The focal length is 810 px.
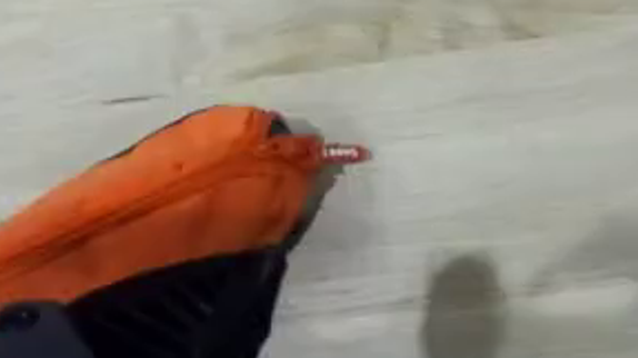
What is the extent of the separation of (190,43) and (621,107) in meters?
0.244

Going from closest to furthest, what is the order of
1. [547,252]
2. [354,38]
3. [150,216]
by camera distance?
[150,216] → [547,252] → [354,38]

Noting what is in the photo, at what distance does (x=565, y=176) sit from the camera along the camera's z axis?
16.22 inches

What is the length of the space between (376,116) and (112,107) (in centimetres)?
15.3

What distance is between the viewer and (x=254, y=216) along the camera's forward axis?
1.284 feet

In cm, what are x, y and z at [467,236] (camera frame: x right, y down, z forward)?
(7.8, 3.0, 42.1)

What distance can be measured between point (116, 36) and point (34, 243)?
16.0 cm

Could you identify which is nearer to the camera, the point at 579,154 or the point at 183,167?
the point at 183,167

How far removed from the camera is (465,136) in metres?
0.430

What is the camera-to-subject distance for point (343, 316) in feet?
1.418

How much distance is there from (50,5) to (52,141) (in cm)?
8.2

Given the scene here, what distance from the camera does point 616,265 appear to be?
39.7cm

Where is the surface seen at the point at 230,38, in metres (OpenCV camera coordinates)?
(-0.048, -0.079, 0.477)

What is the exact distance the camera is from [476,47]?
0.436 m

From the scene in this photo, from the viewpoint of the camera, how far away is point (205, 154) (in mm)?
386

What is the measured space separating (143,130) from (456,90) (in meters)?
0.178

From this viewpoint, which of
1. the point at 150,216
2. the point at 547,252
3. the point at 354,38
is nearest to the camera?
the point at 150,216

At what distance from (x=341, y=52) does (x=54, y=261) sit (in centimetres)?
18.2

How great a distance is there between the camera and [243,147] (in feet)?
1.272

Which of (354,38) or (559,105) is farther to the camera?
(354,38)

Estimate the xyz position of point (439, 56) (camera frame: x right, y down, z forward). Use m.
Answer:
(0.066, -0.067, 0.442)

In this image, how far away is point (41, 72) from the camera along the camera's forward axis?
50.6 cm
